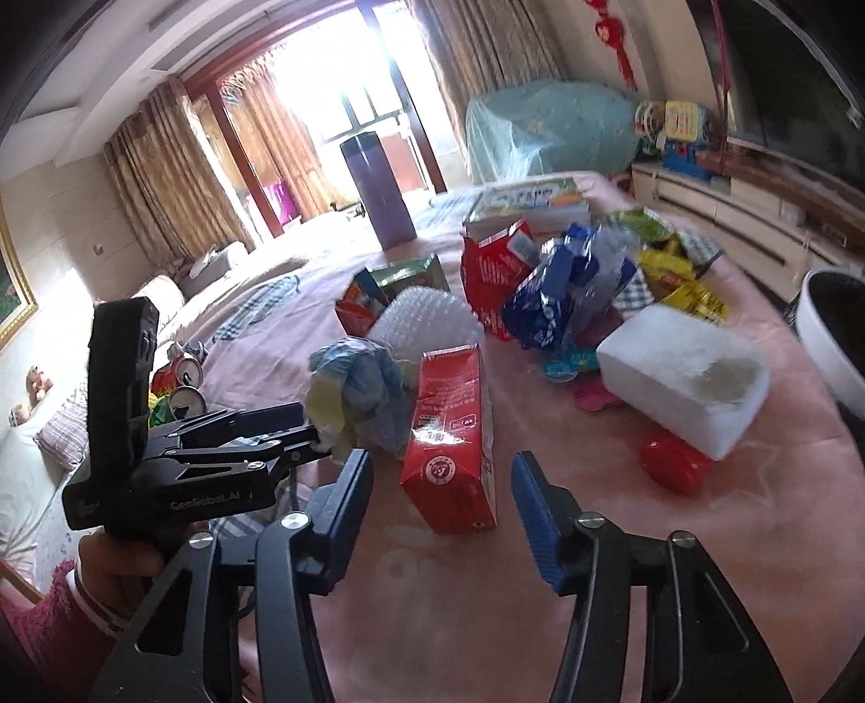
required jaw opening for the red carton (cm): 3.0
nearer the camera, the blue wrapper or the white foam block: white foam block
distance from camera to the red carton (cm): 13.2
